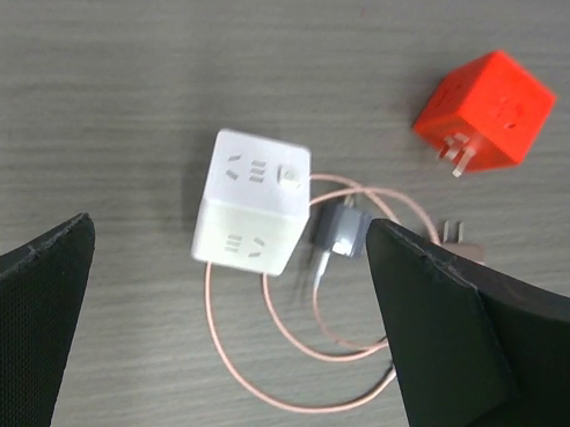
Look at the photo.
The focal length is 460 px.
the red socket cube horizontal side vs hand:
right
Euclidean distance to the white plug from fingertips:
98 mm
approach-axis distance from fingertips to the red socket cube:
145 mm
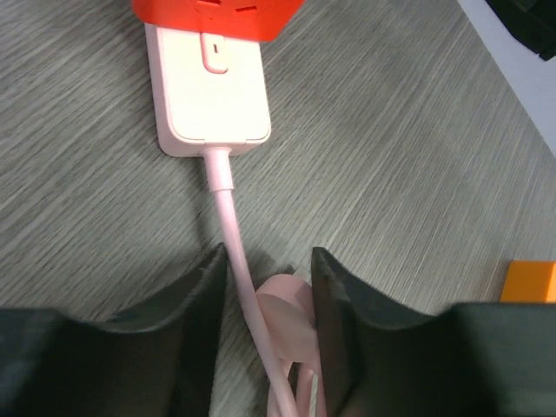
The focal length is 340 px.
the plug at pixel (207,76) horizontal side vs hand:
left
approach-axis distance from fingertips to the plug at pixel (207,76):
46 mm
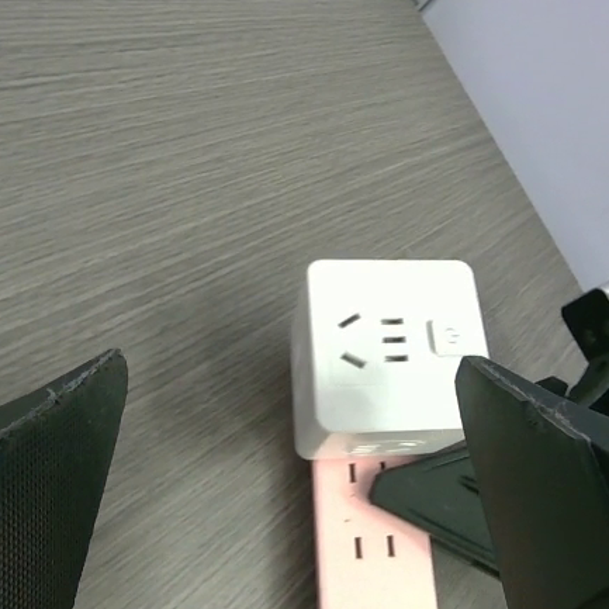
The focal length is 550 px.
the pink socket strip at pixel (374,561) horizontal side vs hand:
right
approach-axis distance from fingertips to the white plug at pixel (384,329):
23 mm
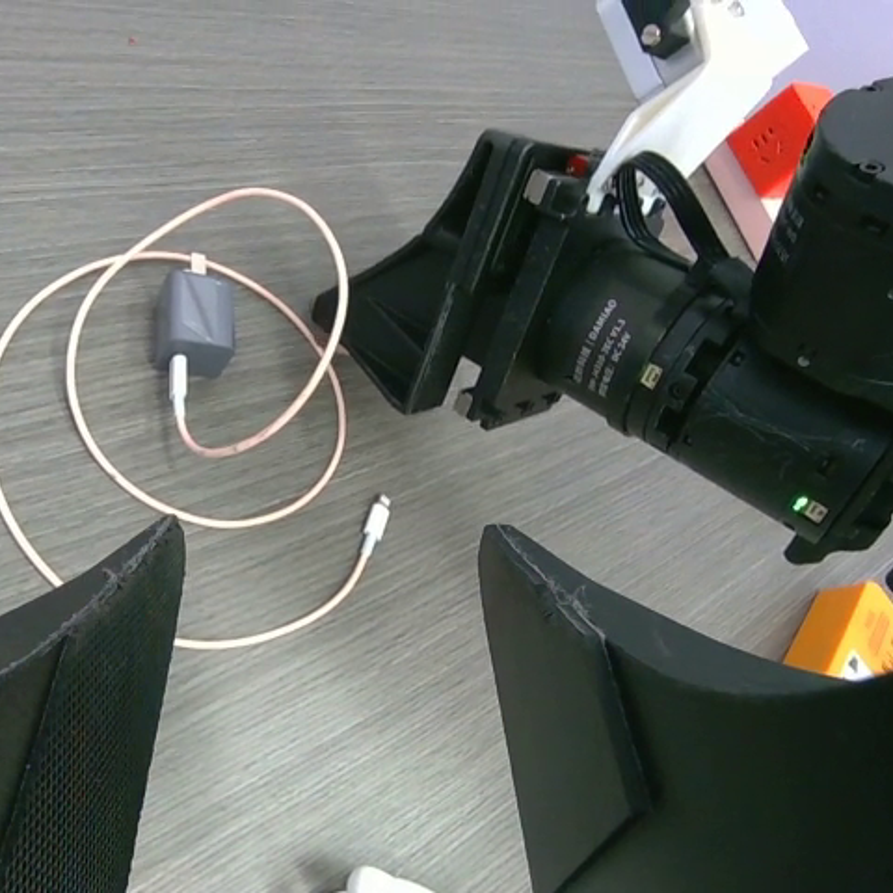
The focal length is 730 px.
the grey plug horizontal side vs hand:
left
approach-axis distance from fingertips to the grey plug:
149 mm
